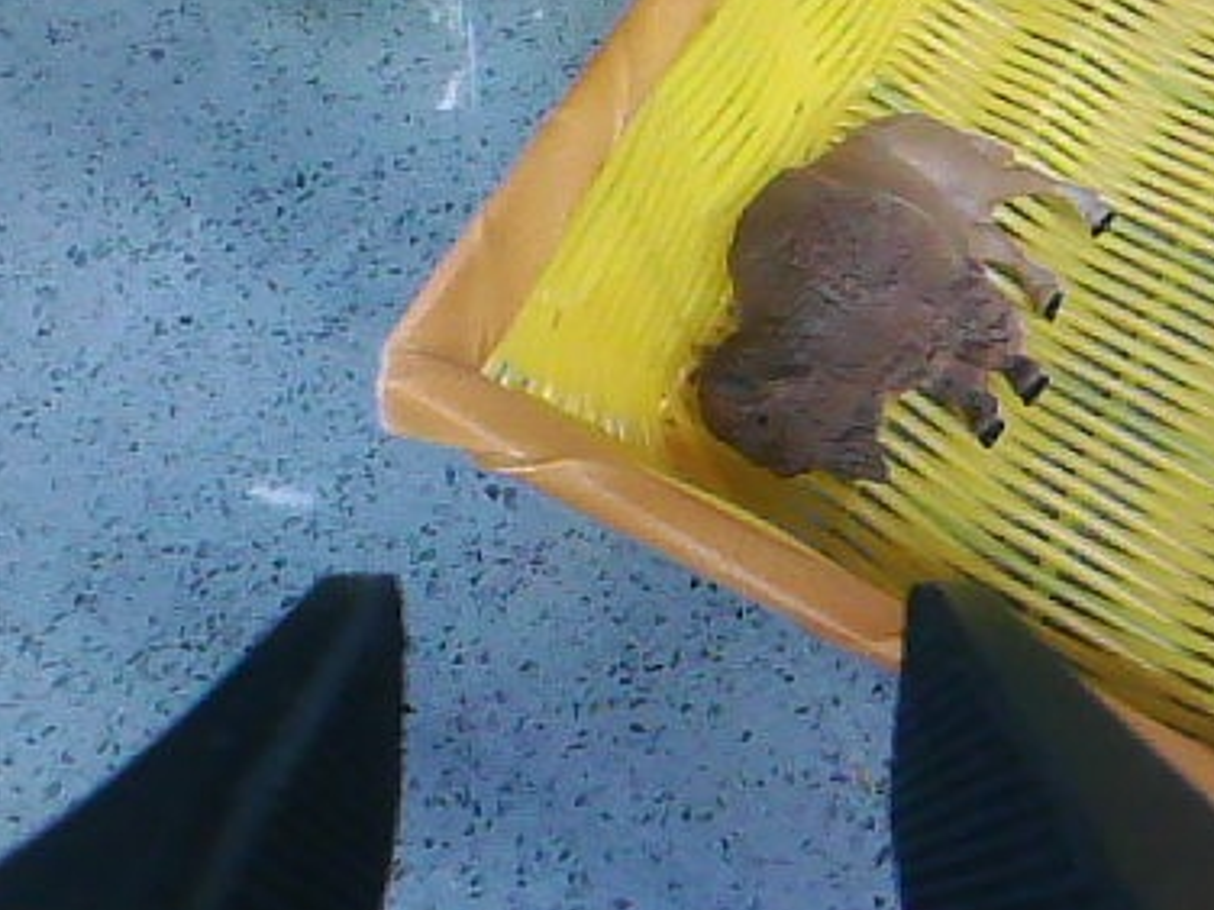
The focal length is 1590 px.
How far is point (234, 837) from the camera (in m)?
0.082
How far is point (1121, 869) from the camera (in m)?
0.072
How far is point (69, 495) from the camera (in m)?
0.298
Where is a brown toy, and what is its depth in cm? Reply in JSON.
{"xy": [863, 253], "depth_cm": 28.1}
